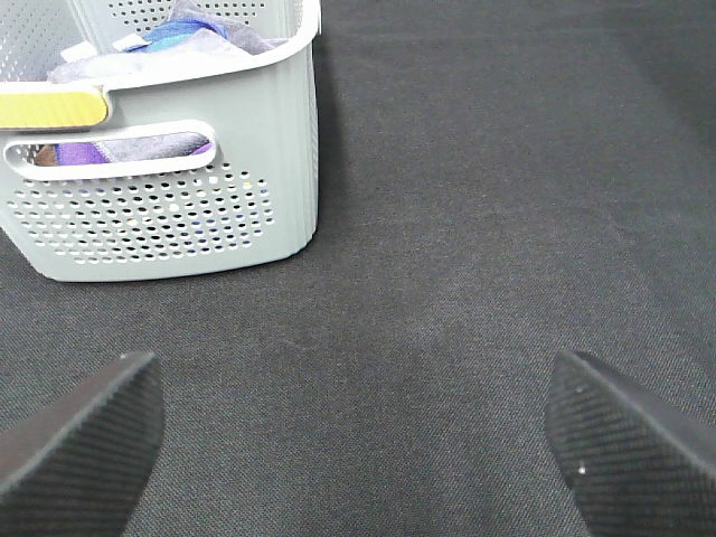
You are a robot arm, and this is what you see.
Is the spot at (369, 499) more in the foreground than the spot at (449, 304)? Answer yes or no. yes
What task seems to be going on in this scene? A gripper seems to be getting ready to handle the cloth items in the basket.
camera to the grey basket located at (169, 214) distance pls roughly 36.2 cm
Depth to the spot at (252, 500), please. roughly 32.4 cm
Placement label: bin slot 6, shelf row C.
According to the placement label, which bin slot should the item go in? Bin slot 6
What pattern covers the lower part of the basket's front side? It is covered with rows of small holes.
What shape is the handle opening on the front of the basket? A long, rounded slot
